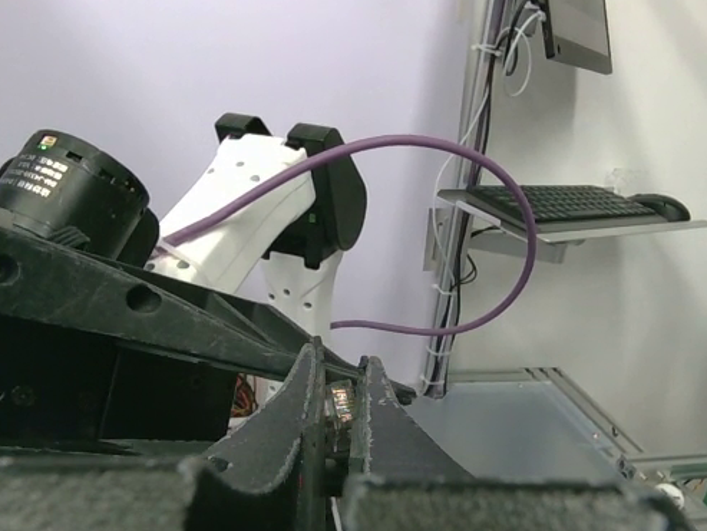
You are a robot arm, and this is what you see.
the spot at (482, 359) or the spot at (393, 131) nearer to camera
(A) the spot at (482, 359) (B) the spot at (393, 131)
B

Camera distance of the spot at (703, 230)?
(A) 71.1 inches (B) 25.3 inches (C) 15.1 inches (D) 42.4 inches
D

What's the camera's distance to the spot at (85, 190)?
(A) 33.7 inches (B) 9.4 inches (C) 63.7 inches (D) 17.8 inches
B

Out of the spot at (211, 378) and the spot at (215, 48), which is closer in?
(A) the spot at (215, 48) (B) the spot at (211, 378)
B

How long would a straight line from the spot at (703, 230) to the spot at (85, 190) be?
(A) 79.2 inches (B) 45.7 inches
B

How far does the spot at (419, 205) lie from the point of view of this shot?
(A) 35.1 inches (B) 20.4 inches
A

